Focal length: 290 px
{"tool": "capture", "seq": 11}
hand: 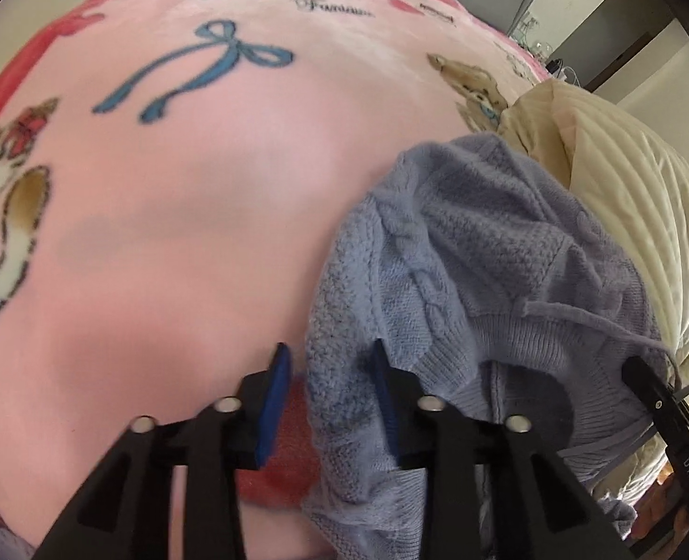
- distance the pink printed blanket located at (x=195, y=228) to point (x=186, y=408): 9.1 centimeters.
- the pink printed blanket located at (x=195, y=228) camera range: 13.5 centimeters.
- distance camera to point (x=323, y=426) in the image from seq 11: 10.4 centimeters.
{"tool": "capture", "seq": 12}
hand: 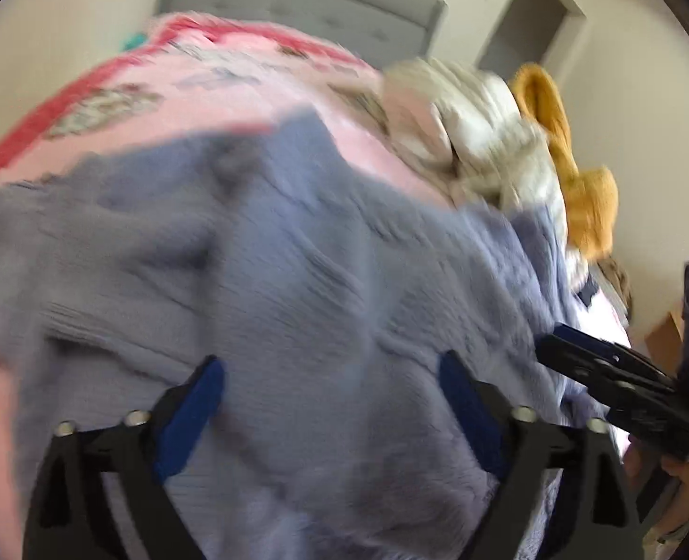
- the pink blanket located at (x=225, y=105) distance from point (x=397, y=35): 148.8 centimeters.
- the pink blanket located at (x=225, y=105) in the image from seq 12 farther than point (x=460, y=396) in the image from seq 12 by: 26.4 centimeters.
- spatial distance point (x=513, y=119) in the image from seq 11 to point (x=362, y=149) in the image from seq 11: 24.0 centimeters.
